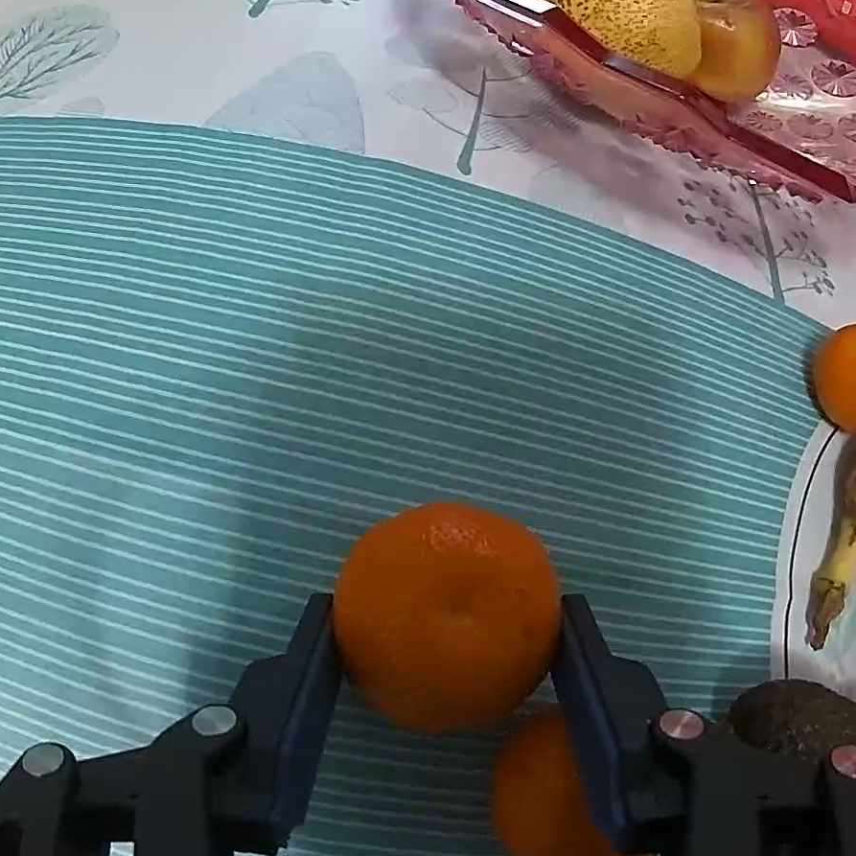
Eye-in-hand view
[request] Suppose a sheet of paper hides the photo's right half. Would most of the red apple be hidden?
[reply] Yes
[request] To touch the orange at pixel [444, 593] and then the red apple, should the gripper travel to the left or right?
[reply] Right
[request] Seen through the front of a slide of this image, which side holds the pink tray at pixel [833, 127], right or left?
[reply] Right
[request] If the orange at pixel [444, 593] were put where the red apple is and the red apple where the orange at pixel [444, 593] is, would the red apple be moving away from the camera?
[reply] No
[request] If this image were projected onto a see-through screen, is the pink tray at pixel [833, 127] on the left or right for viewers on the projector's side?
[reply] Right
